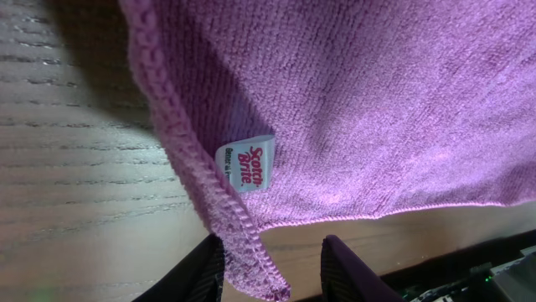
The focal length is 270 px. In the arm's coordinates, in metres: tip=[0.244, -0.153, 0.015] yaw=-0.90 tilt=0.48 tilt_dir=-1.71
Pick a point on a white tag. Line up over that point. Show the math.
White tag: pixel (244, 158)
Going straight down, the gripper lands at: (248, 194)
Error right in the image: about 0.000 m
Error up in the image: about 0.022 m
Image right, in the arm's axes = (cos(yaw), sin(yaw)) = (cos(-0.90), sin(-0.90)) = (0.622, -0.783)
Image up, in the arm's axes = (-sin(yaw), cos(yaw)) = (0.783, 0.622)
Move = error right * image right + error up * image up = 0.000 * (0.622, -0.783) + 0.022 * (0.783, 0.622) = (0.017, 0.014) m
Target = tip + move = (0.244, -0.153) + (0.017, 0.014) = (0.261, -0.139) m
Distance to move = sqrt(0.017^2 + 0.014^2) = 0.022 m
Already lined up (within 0.02 m)? 0.022 >= 0.02, so no
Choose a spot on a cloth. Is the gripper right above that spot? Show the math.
Cloth: pixel (386, 84)
Going straight down, the gripper lands at: (248, 194)
Error right in the image: about 0.053 m
Error up in the image: about 0.040 m
Image right, in the arm's axes = (cos(yaw), sin(yaw)) = (cos(-0.90), sin(-0.90)) = (0.622, -0.783)
Image up, in the arm's axes = (-sin(yaw), cos(yaw)) = (0.783, 0.622)
Move = error right * image right + error up * image up = 0.053 * (0.622, -0.783) + 0.040 * (0.783, 0.622) = (0.064, -0.017) m
Target = tip + move = (0.244, -0.153) + (0.064, -0.017) = (0.308, -0.170) m
Distance to move = sqrt(0.064^2 + (-0.017)^2) = 0.066 m
Lined up (within 0.02 m)? 0.066 >= 0.02, so no
